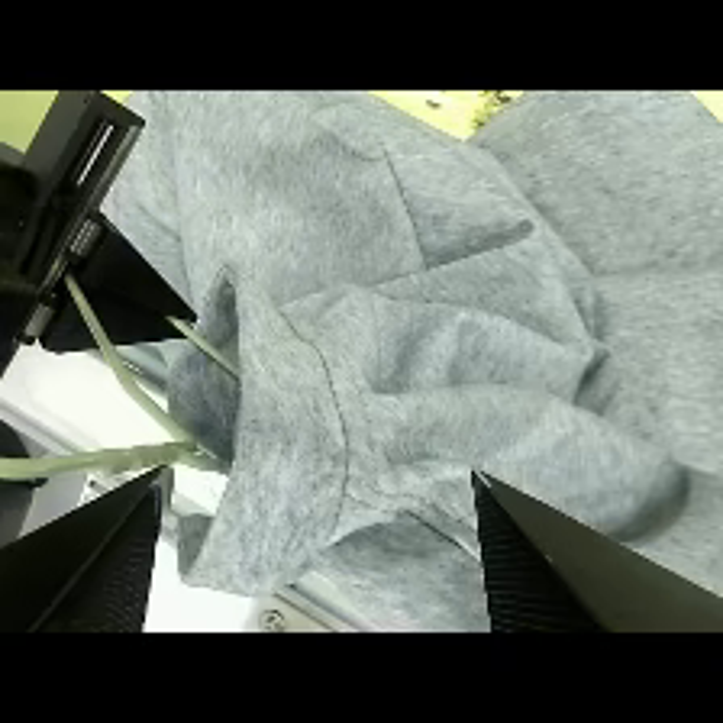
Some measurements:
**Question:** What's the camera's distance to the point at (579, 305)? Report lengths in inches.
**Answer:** 15.1

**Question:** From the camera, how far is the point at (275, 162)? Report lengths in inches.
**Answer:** 16.9

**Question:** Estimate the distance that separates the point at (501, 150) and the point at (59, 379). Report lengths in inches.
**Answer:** 14.4

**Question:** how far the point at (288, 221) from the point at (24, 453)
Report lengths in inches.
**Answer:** 12.0

